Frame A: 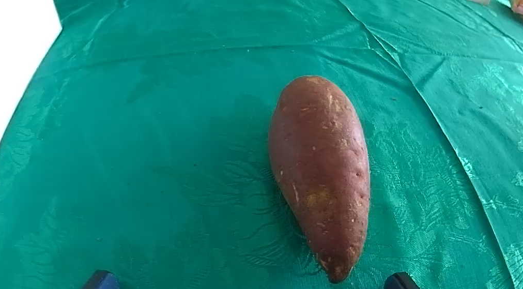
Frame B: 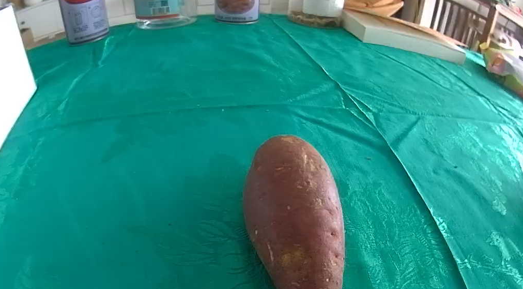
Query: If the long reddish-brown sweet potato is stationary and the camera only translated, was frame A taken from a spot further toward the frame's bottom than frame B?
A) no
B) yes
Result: B
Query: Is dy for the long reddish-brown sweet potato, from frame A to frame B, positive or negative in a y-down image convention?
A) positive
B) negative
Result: A
